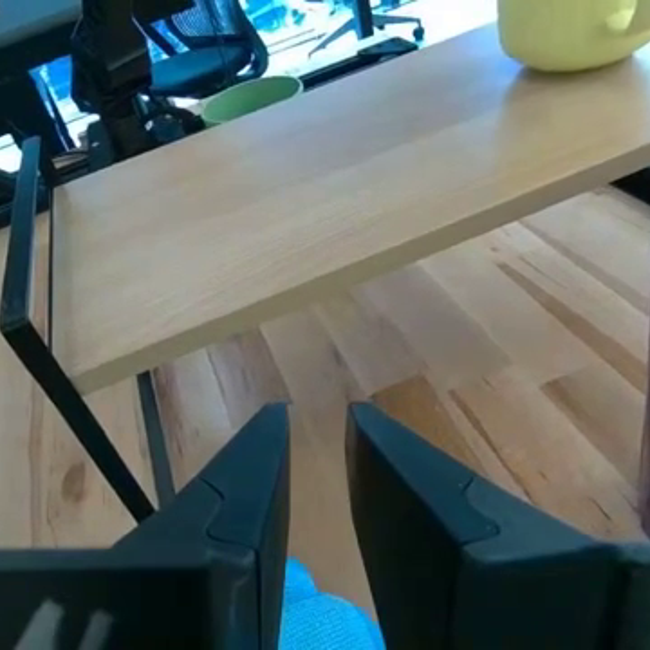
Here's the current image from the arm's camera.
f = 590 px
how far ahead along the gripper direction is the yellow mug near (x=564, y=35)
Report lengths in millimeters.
211 mm

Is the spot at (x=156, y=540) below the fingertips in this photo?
Yes

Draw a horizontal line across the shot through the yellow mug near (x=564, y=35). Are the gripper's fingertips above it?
No

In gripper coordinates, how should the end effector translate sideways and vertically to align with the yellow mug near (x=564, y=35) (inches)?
Right 5.1 in, up 3.5 in

